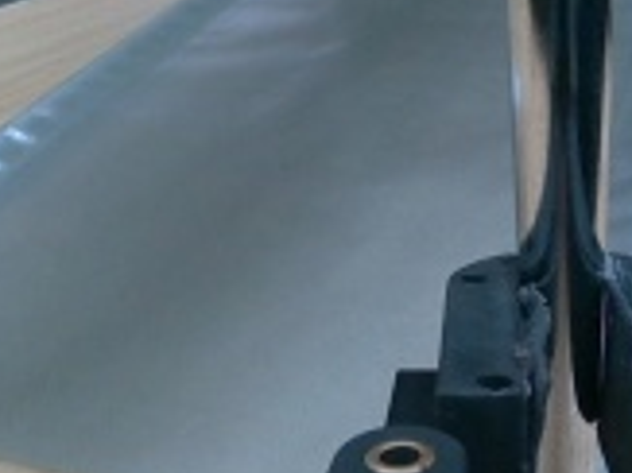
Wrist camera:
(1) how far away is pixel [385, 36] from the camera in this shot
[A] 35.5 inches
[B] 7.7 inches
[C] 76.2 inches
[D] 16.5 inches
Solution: [D] 16.5 inches
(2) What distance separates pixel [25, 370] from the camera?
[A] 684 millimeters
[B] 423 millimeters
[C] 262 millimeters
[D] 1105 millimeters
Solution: [C] 262 millimeters
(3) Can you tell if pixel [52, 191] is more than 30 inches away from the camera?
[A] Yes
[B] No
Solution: [B] No
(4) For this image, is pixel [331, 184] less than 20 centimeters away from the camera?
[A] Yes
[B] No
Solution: [B] No
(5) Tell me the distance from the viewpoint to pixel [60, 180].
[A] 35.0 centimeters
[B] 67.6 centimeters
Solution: [A] 35.0 centimeters
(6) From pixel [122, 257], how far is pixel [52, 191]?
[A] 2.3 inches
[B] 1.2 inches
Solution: [A] 2.3 inches
